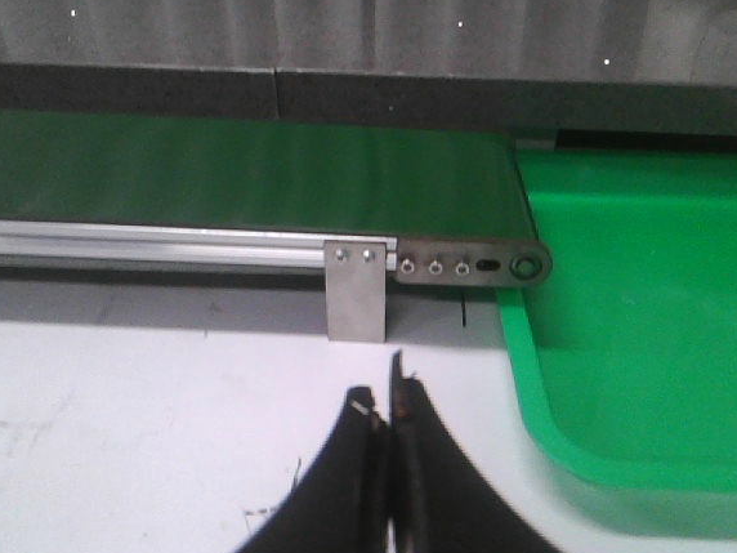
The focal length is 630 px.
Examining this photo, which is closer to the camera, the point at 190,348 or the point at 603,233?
the point at 190,348

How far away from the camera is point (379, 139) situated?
1.431ft

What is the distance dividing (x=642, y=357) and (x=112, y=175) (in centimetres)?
32.9

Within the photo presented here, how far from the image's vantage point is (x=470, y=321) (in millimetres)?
386

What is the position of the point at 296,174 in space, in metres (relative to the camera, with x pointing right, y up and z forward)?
(-0.044, 0.063, 0.391)

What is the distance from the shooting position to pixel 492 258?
0.331 m

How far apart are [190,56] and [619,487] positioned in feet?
1.446

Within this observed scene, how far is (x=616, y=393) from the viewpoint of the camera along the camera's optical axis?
33.7 centimetres

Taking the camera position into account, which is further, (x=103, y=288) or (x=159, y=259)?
(x=103, y=288)

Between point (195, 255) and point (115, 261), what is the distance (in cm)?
4.8

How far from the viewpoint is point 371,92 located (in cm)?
49.1

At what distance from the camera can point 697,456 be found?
1.001 ft

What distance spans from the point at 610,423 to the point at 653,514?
50mm

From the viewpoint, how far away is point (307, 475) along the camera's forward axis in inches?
3.30

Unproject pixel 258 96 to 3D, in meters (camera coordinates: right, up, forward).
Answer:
(-0.086, 0.142, 0.497)

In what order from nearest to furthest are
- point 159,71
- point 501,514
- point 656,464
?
point 501,514
point 656,464
point 159,71

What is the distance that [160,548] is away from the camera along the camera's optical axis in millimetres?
268

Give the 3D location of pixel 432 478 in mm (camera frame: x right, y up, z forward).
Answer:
(8, -25, 81)

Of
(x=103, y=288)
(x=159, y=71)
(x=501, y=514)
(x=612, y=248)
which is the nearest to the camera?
(x=501, y=514)

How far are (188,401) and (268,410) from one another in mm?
43

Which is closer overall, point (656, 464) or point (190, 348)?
point (656, 464)

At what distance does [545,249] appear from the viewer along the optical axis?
1.080 ft

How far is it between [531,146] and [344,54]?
17.2cm
